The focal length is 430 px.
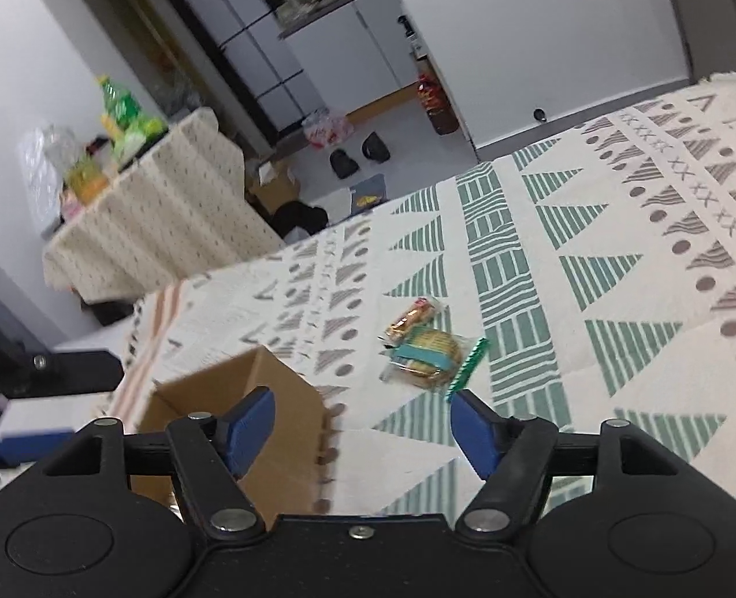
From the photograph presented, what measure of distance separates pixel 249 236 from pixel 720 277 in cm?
92.4

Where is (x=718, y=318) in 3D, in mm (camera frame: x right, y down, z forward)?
(254, 15, 235)

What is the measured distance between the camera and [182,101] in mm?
2734

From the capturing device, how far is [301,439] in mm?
304

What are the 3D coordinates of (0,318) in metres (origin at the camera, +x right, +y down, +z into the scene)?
(-1.879, 0.112, 1.613)

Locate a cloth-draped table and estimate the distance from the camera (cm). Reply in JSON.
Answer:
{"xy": [147, 223], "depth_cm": 83.1}

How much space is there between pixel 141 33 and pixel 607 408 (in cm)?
367.2

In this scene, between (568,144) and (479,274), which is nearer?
(479,274)

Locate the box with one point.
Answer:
(286, 420)

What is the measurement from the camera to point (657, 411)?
225 mm

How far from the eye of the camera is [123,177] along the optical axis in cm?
77.2

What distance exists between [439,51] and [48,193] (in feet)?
5.366

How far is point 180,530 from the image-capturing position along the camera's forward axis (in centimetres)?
5.1

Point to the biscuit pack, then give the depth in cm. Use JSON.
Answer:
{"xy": [433, 356], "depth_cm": 34.5}

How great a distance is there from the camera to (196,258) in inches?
35.95

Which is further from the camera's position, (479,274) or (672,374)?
(479,274)

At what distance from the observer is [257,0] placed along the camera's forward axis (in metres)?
2.510

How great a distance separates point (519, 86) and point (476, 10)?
307 millimetres

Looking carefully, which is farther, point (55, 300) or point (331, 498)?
point (55, 300)

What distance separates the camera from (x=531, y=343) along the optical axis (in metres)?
0.323
